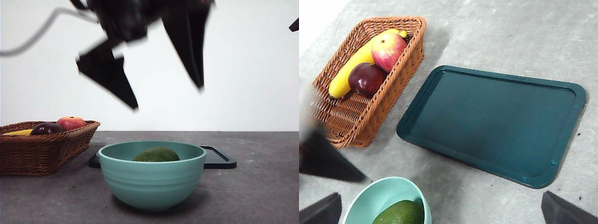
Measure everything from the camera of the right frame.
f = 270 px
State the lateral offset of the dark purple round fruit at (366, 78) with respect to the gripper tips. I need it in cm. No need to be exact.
Around 13 centimetres to the left.

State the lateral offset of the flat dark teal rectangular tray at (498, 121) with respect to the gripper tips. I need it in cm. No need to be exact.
Around 8 centimetres to the right.

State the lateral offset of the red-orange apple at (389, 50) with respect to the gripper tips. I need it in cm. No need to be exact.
Around 9 centimetres to the left.

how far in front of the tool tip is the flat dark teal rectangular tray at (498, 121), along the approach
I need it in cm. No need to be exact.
Roughly 28 centimetres ahead of the tips.

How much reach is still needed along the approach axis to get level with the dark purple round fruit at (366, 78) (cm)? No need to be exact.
Close to 39 centimetres.

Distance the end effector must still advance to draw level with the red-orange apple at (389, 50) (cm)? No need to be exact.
About 41 centimetres, forward only.

